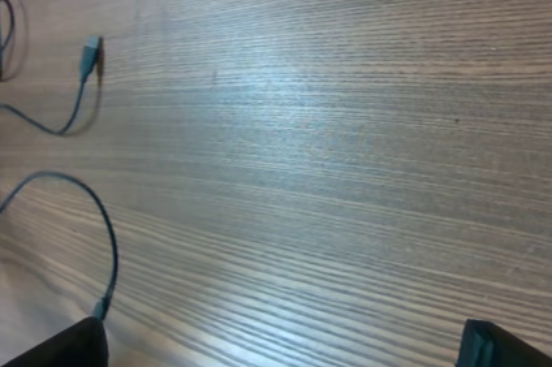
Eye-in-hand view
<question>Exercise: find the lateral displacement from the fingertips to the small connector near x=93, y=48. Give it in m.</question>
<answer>left by 0.207 m</answer>
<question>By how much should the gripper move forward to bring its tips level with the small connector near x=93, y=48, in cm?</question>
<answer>38.0 cm</answer>
